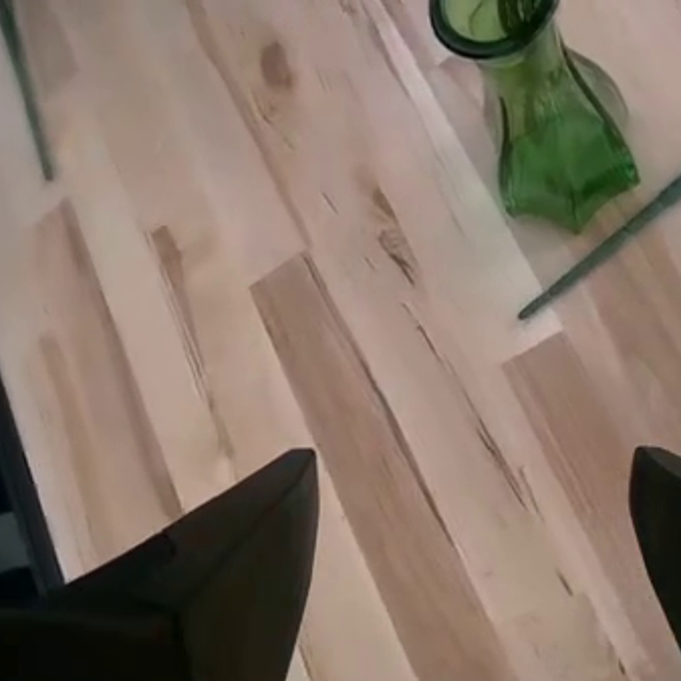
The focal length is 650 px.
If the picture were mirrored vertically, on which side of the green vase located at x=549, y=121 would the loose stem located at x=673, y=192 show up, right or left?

Right.

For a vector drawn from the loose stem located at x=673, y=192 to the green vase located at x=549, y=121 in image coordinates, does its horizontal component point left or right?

Left.

